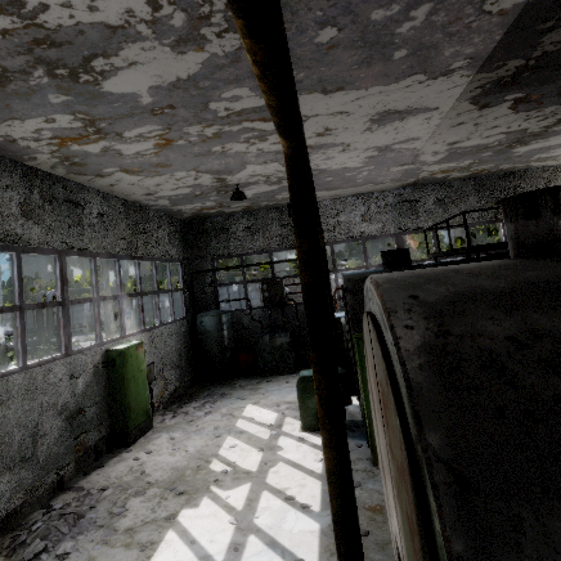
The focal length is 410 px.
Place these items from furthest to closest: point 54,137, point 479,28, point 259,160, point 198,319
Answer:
point 198,319, point 259,160, point 54,137, point 479,28

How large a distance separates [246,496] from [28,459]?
4.20 m

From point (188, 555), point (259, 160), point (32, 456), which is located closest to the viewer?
point (188, 555)

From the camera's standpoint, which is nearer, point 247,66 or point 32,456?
point 247,66

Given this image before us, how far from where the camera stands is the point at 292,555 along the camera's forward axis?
6193 mm

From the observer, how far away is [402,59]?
6176 millimetres

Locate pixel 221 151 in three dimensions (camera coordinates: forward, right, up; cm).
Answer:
(928, -138, 306)

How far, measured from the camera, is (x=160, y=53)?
4995 mm

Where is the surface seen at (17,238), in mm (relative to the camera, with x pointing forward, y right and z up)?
(7915, -5351, 869)

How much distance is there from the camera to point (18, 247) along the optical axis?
26.2 ft

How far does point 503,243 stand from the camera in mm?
8705

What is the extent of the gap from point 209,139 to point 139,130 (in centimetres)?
154

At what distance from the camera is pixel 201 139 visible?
328 inches

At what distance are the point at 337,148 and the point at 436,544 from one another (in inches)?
379

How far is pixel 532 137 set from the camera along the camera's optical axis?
467 inches

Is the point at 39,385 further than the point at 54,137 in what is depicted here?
Yes

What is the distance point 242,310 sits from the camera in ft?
59.4

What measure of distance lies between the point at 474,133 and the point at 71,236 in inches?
415

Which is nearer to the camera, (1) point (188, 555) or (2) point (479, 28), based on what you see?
(2) point (479, 28)

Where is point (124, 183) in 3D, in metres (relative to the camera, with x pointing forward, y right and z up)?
(10.82, -4.32, 2.71)

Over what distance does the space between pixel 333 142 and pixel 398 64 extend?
3510 millimetres

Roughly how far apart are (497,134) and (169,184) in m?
9.10

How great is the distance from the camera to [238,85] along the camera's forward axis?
620 centimetres
